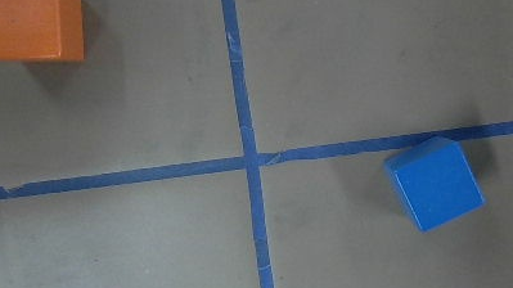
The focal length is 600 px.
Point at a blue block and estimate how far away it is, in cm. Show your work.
Pixel: (433, 180)
Edges: (401, 198), (468, 166)
Size in pixels = √((468 - 401)² + (198 - 166)²) = 74 px
Actual size ≈ 5.0 cm
Depth = focal length × actual size / size in pixels = 600 × 5.0 / 74 = 40.5 cm
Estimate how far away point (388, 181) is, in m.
0.460
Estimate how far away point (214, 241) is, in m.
0.464
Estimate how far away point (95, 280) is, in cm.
46.6
